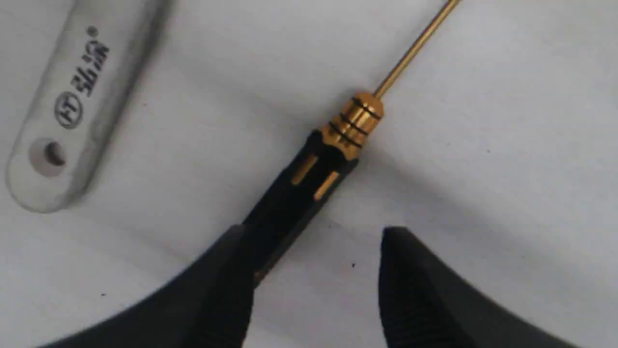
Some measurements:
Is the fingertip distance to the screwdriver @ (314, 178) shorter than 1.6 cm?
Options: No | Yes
No
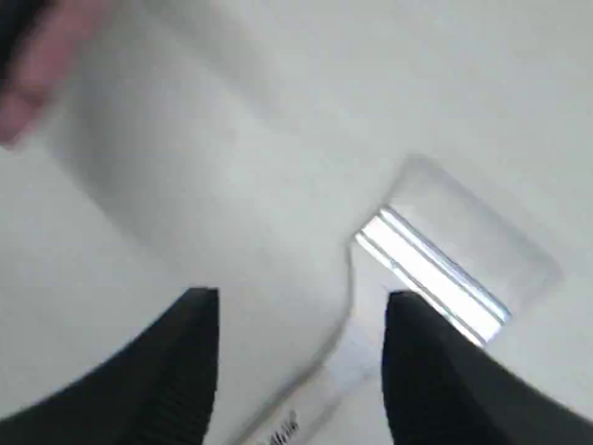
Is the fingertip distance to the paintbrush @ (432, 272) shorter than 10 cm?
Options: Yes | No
No
